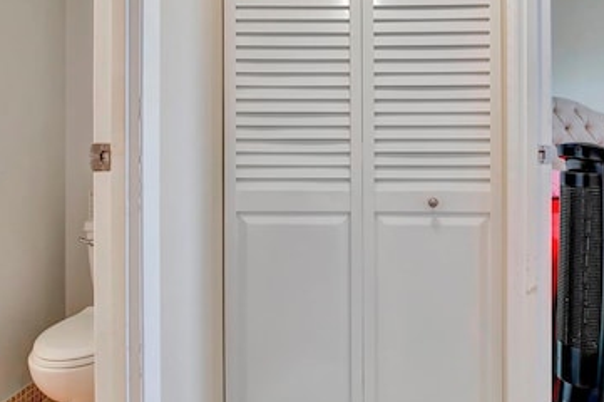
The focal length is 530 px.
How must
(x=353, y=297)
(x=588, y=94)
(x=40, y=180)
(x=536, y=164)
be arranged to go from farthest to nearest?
(x=588, y=94), (x=40, y=180), (x=353, y=297), (x=536, y=164)

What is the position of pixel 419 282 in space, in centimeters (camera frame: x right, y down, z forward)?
(42, 29, 189)

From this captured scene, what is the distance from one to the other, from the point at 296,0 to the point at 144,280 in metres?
1.16

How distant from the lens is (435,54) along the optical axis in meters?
1.83

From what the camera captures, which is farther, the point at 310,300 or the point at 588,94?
the point at 588,94

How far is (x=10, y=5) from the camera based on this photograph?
7.08 ft

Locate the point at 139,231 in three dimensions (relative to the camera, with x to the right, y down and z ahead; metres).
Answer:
(-0.35, 0.07, 1.16)

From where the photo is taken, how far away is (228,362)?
193 cm

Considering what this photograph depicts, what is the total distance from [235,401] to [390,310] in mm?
645

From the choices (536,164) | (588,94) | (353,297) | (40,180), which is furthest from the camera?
(588,94)

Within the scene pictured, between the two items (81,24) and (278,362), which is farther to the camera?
(81,24)

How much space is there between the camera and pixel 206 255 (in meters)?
1.73

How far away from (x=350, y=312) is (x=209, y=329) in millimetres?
497

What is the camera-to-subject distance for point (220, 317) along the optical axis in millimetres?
1887

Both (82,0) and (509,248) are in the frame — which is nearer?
(509,248)

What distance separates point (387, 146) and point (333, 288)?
0.54 m

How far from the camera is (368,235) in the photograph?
6.21ft

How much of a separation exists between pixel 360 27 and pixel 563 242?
1.05 m

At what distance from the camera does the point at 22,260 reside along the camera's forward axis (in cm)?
229

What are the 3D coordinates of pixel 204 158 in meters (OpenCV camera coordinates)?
(-0.31, -0.14, 1.71)

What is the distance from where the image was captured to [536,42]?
161 cm

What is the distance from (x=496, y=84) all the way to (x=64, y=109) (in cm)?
195

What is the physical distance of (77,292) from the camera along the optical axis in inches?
101
